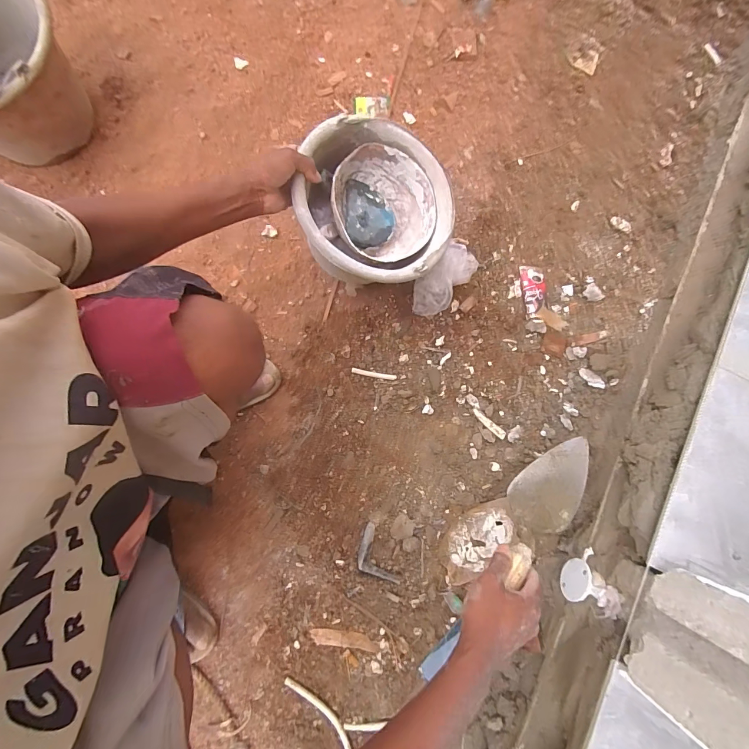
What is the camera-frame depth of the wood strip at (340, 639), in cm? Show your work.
Opposite edges: (310, 636), (378, 646)
True size parallel to the image plane ≈ 11.7 cm
Apparent size = √((378 - 310)² + (646 - 636)²) = 69 px
Focal length ≈ 360 px
Depth = focal length × true size / apparent size = 360 × 11.7 / 69 = 61.0 cm
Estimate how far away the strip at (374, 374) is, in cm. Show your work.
Opposite edges: (350, 370), (396, 378)
True size parallel to the image plane ≈ 8.9 cm
Apparent size = √((396 - 350)² + (378 - 370)²) = 47 px
Depth = focal length × true size / apparent size = 360 × 8.9 / 47 = 68.2 cm
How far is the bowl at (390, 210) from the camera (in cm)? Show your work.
Opposite edges: (378, 142), (378, 264)
True size parallel to the image plane ≈ 20.1 cm
Apparent size = 264 - 142 = 122 px
Depth = focal length × true size / apparent size = 360 × 20.1 / 122 = 59.3 cm
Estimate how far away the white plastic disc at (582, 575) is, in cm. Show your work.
Opposite edges: (568, 559), (584, 600)
True size parallel to the image plane ≈ 6.8 cm
Apparent size = √((584 - 568)² + (600 - 559)²) = 44 px
Depth = focal length × true size / apparent size = 360 × 6.8 / 44 = 55.6 cm
